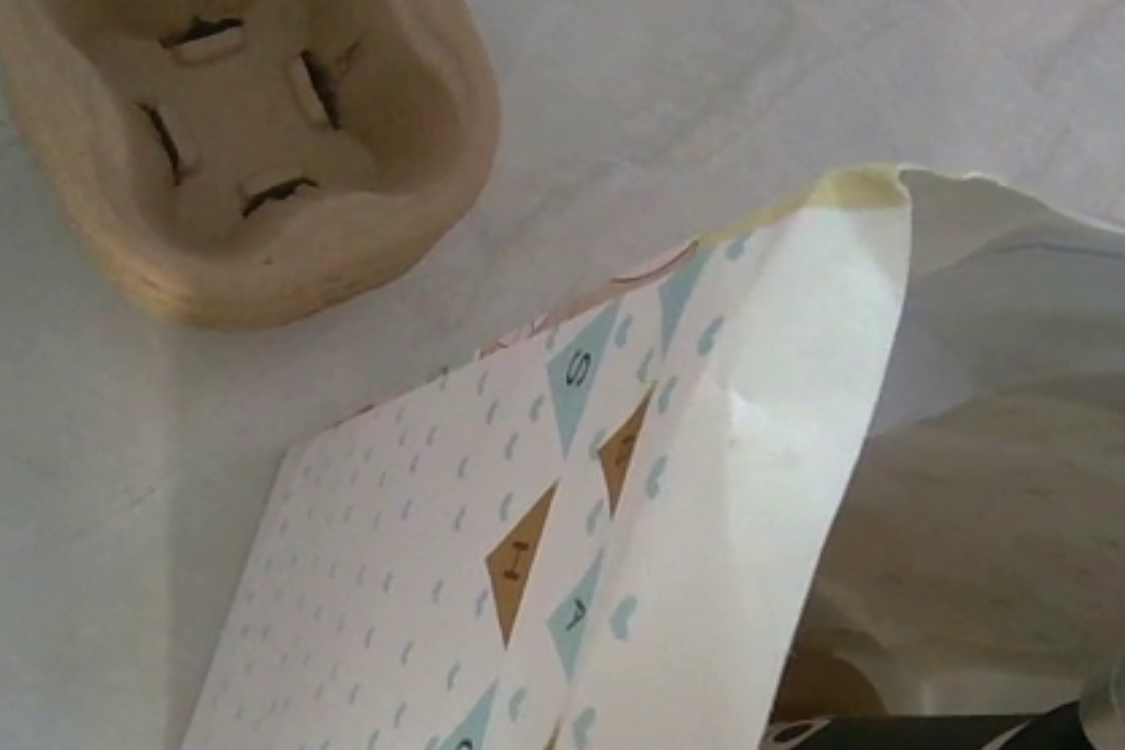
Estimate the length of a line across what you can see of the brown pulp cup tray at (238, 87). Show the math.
Actual span ≈ 11.0 cm
Edge pixels: (9, 106), (497, 106)
Span in pixels = 497 - 9 = 488 px
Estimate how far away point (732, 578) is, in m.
0.082
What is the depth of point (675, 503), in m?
0.084
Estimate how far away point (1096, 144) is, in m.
0.444
